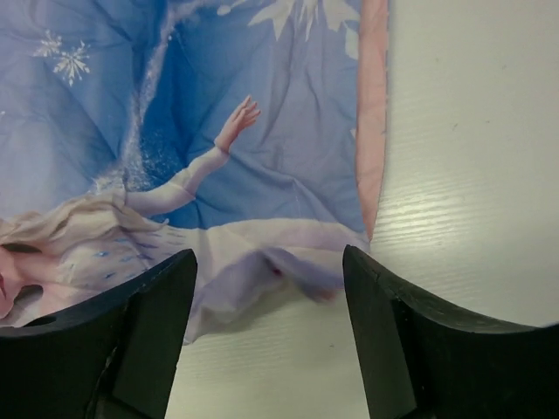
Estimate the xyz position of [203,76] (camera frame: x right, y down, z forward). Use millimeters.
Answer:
(-59, -103, 261)

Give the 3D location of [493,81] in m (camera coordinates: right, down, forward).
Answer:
(0.139, -0.085, 0.223)

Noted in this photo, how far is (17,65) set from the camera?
30.9cm

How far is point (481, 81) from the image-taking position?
224 millimetres

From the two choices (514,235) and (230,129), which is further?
(230,129)

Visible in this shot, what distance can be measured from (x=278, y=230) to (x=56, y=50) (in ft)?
0.86

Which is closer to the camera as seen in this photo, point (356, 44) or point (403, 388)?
point (403, 388)

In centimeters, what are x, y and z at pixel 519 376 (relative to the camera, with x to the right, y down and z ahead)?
(3.2, 2.2, 4.5)

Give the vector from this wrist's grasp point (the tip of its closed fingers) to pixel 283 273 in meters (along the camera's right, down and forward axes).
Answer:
(0.007, 0.021, 0.079)

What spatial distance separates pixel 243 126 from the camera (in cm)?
25.0

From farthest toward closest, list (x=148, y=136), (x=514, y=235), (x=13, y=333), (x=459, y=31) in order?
(x=148, y=136) > (x=459, y=31) > (x=514, y=235) > (x=13, y=333)

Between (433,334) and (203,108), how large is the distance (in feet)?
0.77

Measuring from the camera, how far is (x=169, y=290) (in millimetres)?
115

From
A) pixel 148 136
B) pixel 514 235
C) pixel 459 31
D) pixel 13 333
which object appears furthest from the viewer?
pixel 148 136

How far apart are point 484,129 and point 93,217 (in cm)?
29.0

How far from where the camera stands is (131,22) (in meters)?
0.28

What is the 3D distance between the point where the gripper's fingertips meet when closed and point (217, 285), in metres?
0.10

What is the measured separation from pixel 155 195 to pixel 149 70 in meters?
0.10

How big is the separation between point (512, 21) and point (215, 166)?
0.728 ft

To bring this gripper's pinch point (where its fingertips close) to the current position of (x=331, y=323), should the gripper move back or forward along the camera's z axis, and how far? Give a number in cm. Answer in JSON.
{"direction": "forward", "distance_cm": 7.1}

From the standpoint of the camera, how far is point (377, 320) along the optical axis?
0.10 m

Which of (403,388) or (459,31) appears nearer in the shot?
(403,388)

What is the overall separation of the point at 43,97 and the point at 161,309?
285 mm

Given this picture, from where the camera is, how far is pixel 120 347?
0.08 m

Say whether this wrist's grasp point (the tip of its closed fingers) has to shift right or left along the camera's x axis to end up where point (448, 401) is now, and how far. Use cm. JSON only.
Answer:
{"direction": "right", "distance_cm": 3.6}

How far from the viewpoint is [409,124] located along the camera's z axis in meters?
0.23

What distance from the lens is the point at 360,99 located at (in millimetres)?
241
